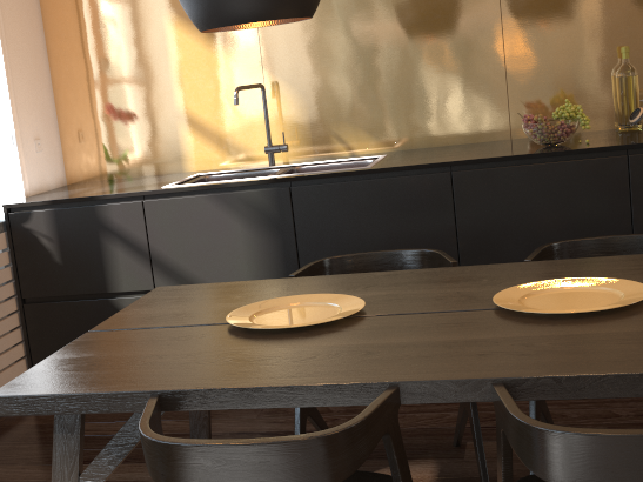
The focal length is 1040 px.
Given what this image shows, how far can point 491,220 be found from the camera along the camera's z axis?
4.00 m

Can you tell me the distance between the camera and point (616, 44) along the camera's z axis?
4.47 meters

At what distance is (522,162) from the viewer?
3.96 metres

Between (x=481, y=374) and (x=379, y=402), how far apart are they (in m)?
0.22

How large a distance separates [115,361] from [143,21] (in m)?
2.80

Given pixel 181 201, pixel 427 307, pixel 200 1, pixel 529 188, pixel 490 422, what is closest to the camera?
pixel 200 1

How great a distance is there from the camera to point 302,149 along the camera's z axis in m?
4.80

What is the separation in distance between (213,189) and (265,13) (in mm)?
1877

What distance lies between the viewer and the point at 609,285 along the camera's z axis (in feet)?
8.47

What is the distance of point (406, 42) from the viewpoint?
4.63 meters

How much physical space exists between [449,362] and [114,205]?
247 centimetres

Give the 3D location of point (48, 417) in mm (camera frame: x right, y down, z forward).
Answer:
(-1140, 741, 4266)

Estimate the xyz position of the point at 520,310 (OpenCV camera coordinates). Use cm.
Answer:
(45, 16, 240)

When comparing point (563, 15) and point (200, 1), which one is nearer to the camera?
point (200, 1)

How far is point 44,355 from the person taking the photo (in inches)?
176

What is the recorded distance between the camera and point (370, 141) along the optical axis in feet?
15.6

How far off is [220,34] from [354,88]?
2.20 ft

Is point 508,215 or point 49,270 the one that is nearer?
point 508,215

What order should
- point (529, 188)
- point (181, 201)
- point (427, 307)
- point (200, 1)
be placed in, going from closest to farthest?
1. point (200, 1)
2. point (427, 307)
3. point (529, 188)
4. point (181, 201)

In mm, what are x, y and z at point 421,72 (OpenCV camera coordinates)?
(436, -742, 4640)

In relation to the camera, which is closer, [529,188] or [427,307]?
[427,307]

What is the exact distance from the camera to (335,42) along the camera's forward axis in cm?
469

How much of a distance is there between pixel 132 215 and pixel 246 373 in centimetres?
222
